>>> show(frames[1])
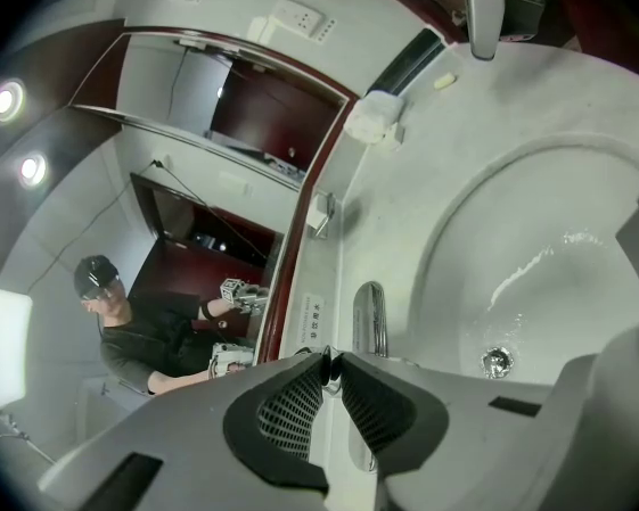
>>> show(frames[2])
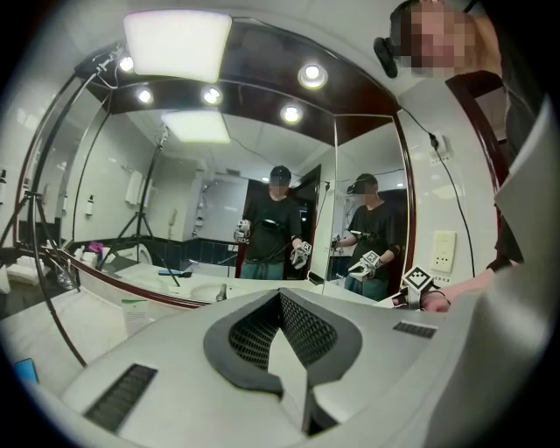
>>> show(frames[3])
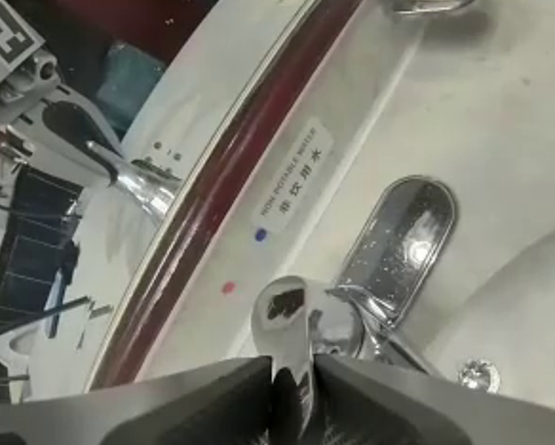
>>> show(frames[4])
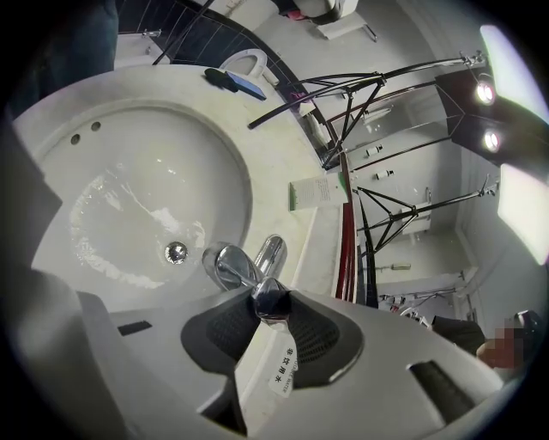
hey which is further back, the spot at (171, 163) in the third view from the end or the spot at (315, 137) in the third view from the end spot at (171, 163) in the third view from the end
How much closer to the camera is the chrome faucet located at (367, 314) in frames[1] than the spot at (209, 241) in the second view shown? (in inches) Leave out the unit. 82.8
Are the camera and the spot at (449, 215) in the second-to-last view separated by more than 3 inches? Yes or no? Yes.
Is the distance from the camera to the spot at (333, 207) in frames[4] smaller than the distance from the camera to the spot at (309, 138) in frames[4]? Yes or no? Yes.
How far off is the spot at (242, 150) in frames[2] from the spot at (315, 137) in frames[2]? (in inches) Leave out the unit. 39.8
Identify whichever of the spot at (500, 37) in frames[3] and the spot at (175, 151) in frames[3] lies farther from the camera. spot at (175, 151) in frames[3]
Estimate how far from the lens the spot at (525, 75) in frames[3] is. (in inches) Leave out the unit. 7.6
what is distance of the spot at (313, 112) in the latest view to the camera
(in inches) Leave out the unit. 34.9
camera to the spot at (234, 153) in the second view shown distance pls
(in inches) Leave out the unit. 62.9
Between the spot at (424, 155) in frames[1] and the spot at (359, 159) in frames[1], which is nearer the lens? spot at (424, 155) in frames[1]
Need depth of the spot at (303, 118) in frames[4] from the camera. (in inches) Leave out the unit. 28.7
